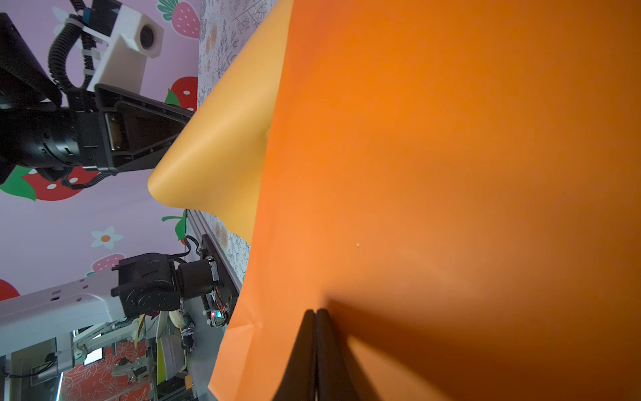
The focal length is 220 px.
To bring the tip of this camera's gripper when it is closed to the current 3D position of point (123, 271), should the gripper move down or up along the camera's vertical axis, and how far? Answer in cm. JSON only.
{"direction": "down", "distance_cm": 6.3}

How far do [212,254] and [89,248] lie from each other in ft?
1.251

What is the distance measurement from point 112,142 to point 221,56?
28.2 cm

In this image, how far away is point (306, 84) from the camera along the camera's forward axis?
96 mm

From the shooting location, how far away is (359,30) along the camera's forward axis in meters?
0.074

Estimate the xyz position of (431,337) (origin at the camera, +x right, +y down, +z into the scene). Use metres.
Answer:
(0.036, 0.042, 0.071)

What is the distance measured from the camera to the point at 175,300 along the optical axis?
38.1 centimetres

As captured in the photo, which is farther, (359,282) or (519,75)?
(359,282)

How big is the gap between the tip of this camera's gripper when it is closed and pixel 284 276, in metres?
0.027

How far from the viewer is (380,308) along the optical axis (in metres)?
0.080

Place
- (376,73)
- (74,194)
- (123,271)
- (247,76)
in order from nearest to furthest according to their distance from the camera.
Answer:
(376,73) → (247,76) → (123,271) → (74,194)

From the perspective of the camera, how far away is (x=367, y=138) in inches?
3.02

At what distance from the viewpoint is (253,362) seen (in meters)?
0.132

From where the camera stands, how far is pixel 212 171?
14.5 cm

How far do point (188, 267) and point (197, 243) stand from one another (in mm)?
140

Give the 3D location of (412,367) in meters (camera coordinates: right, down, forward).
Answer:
(0.032, 0.054, 0.075)

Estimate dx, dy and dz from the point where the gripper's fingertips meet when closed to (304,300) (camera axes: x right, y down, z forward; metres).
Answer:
(-0.005, -0.006, 0.007)

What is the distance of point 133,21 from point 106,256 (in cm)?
63.9

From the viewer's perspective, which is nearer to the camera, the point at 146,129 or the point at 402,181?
the point at 402,181

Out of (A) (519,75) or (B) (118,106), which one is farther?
(B) (118,106)

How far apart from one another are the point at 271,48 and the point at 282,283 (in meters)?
0.109

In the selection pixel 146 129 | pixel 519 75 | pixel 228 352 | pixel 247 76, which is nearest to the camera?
pixel 519 75

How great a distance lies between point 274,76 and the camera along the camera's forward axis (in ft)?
0.355

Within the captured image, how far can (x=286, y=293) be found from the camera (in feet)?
0.367

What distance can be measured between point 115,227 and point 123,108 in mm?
568

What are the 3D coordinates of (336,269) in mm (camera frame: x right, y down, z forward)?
(8, 27, 89)

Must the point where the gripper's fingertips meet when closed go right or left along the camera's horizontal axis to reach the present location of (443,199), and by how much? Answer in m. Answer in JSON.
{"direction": "right", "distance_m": 0.034}
